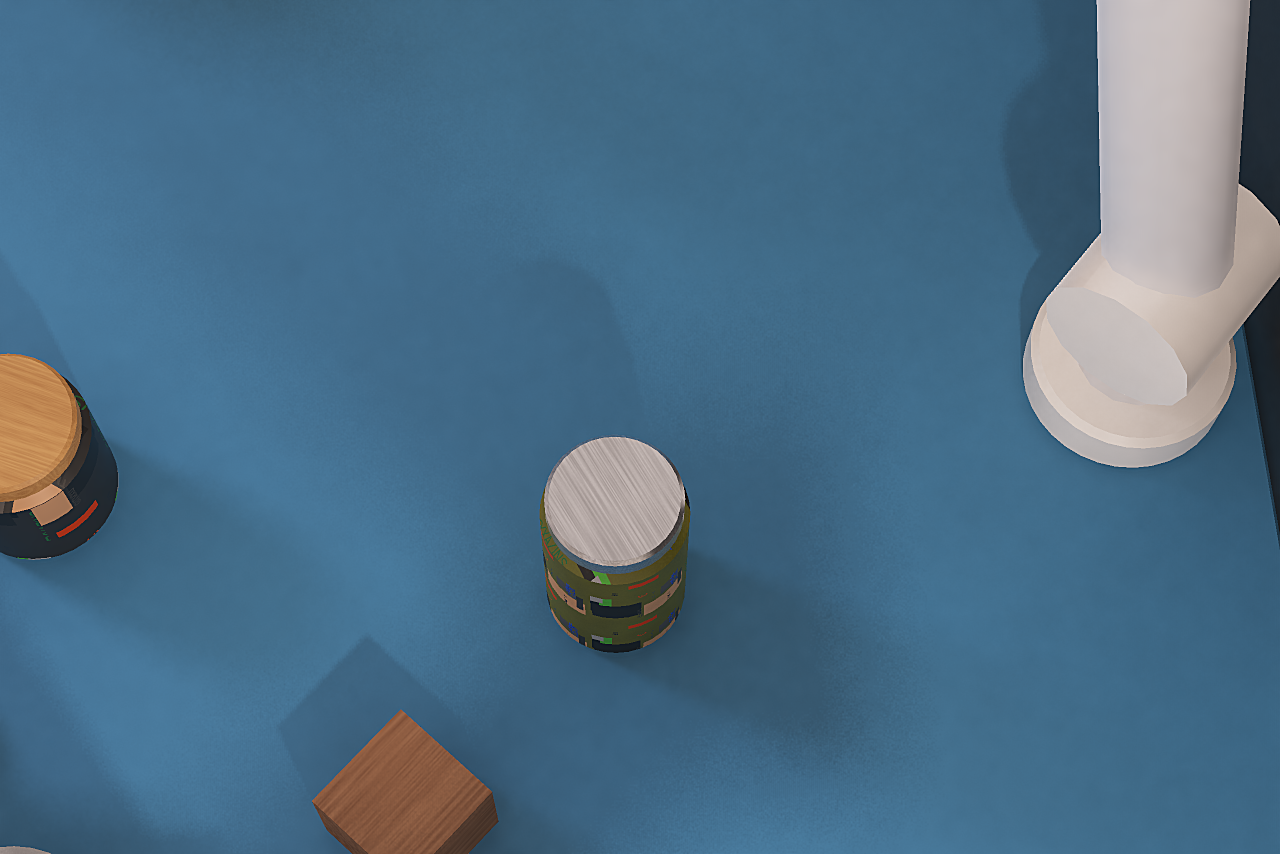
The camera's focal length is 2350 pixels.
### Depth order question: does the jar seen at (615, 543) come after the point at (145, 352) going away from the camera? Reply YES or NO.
NO

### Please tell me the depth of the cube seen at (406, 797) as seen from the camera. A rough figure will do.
112 cm

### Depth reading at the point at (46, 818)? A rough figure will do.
117 cm

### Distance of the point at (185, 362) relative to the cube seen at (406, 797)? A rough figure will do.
29 cm

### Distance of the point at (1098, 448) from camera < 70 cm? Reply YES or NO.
NO

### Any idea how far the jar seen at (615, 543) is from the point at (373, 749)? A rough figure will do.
16 cm

